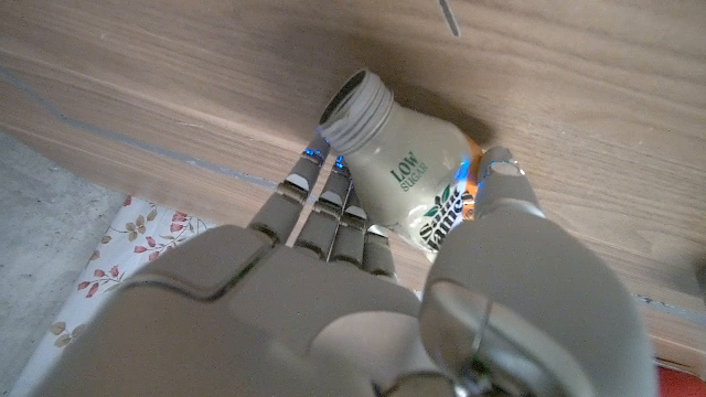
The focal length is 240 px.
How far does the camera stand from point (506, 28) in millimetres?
94

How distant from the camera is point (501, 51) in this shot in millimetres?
101

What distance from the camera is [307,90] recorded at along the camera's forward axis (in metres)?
0.144

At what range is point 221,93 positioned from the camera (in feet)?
0.544

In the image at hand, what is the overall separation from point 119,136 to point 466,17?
13.14 inches

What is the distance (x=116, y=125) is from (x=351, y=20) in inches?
10.57

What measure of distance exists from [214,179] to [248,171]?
67 mm

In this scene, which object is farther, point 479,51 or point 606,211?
point 606,211

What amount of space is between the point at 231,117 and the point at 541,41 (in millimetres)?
187

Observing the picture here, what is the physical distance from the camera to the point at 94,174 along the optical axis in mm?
396

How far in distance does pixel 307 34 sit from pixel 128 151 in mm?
290

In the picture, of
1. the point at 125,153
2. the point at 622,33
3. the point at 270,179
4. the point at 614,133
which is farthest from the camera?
the point at 125,153

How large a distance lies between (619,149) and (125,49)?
288 millimetres

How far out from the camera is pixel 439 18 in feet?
0.319

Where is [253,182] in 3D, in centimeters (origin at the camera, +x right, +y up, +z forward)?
(-10.5, 2.2, 26.7)

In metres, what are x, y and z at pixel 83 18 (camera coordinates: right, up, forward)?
(-0.158, 0.103, 0.146)

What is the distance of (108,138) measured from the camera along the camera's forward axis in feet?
0.892

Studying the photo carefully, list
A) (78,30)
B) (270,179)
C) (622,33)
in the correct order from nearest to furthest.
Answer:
1. (622,33)
2. (78,30)
3. (270,179)

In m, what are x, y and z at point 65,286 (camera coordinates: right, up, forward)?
(-0.528, -0.141, 0.456)

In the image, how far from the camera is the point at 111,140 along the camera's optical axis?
27.4 cm

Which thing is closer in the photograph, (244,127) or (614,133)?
(614,133)

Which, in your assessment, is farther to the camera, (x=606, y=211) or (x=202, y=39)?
(x=606, y=211)

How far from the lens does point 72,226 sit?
493 mm
